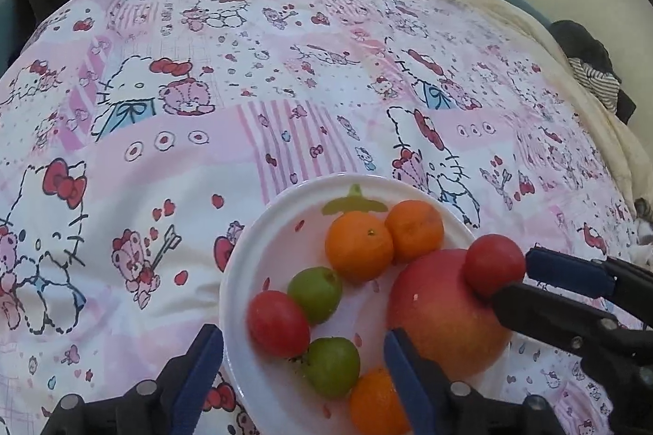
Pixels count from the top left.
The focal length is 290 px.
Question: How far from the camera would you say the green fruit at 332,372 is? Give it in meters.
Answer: That's 0.138 meters.

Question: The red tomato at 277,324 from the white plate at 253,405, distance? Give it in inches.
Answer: Straight line: 1.6 inches.

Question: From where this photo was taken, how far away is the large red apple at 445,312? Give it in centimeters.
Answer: Somewhere near 12.5 centimeters.

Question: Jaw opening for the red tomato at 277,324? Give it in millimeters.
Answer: The red tomato at 277,324: about 38 millimeters.

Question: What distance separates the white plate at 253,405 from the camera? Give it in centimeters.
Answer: Looks like 12.0 centimeters.

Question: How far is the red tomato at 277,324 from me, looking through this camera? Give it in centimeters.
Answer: Looks like 13.7 centimeters.

